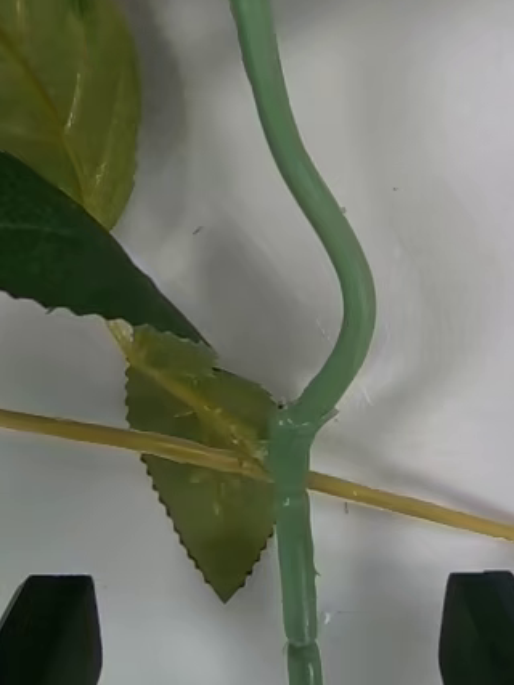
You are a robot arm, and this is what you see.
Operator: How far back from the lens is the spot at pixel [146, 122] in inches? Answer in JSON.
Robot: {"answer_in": 4.4}
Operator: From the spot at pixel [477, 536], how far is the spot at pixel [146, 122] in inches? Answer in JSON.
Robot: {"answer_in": 3.8}
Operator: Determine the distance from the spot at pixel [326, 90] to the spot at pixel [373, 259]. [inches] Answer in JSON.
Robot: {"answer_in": 1.2}
